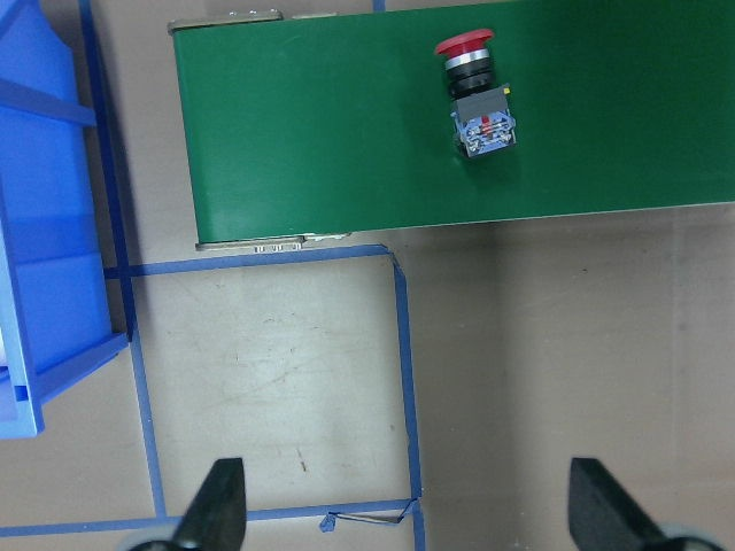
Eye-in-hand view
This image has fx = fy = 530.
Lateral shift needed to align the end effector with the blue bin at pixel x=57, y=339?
left by 0.240 metres
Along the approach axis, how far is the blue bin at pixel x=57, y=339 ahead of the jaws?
approx. 0.222 metres
